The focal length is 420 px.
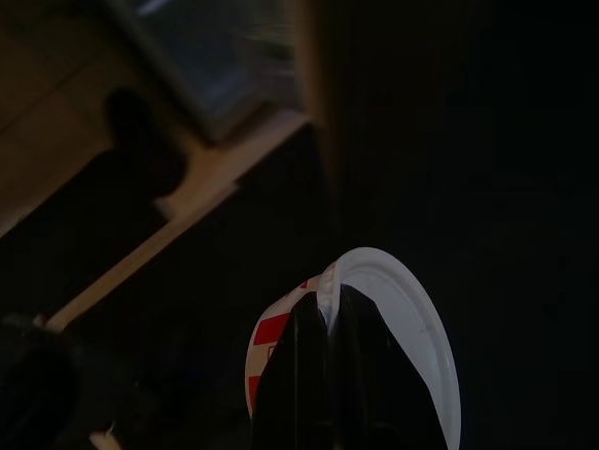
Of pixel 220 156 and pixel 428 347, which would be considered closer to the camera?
pixel 428 347

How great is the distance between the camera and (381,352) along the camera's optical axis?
3.11 inches

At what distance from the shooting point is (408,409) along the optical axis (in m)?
0.069

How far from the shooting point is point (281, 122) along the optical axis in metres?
0.580

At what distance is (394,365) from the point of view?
7.7 centimetres

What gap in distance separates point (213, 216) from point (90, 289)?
19.5 cm

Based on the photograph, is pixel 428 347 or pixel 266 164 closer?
pixel 428 347

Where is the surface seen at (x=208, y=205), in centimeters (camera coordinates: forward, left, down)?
(57.4, 12.6, -2.7)

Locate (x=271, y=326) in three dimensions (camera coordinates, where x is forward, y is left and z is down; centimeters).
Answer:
(13.2, 0.9, 3.2)

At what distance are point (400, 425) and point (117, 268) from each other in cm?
56.8

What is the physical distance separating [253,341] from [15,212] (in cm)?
62.5

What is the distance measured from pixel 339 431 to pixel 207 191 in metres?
0.531

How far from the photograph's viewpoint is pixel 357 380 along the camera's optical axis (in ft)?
0.246

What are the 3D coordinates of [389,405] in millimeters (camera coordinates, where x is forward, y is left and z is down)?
(69, -15, 30)

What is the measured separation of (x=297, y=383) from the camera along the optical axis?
7.4 centimetres

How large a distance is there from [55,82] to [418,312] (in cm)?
72.3

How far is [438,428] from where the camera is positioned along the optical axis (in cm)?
6.8

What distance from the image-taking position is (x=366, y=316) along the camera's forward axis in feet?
0.290

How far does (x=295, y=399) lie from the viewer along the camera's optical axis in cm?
7.1

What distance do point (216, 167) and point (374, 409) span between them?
543 millimetres
